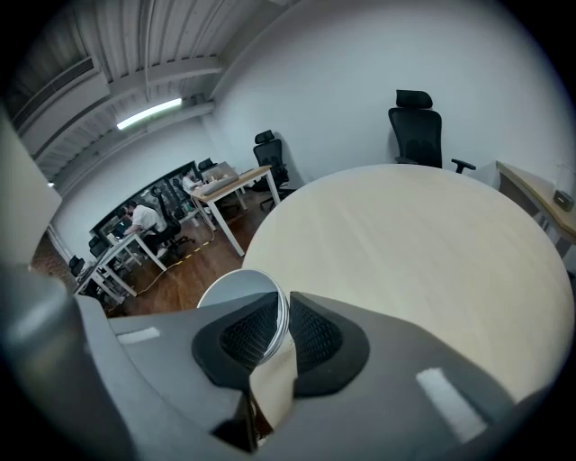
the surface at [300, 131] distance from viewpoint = 1.51 meters.
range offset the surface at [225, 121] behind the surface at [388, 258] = 2.07 meters.
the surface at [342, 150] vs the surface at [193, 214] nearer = The surface at [342, 150].
